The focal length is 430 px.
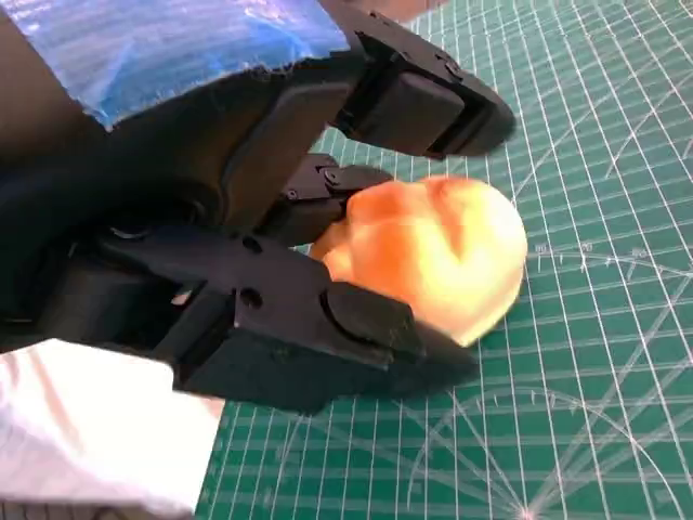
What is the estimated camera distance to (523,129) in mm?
198

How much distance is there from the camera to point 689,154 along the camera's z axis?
149 millimetres

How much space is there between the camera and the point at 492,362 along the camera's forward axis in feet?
0.470

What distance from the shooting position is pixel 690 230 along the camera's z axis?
13.3cm

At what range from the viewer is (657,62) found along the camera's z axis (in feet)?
0.598

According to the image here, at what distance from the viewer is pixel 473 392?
0.141 m

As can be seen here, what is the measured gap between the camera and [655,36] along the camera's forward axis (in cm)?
19.3
